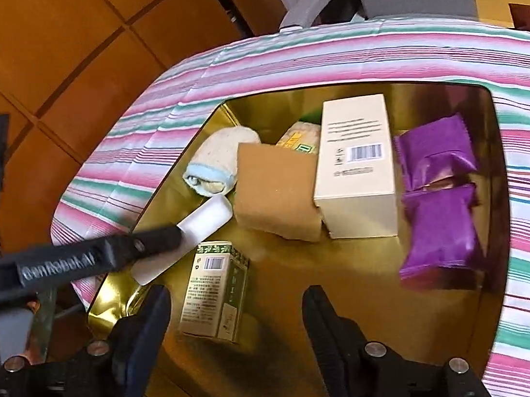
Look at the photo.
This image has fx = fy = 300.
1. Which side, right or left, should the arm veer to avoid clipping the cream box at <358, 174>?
Left.
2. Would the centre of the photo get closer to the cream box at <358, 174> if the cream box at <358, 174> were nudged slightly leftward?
Yes.
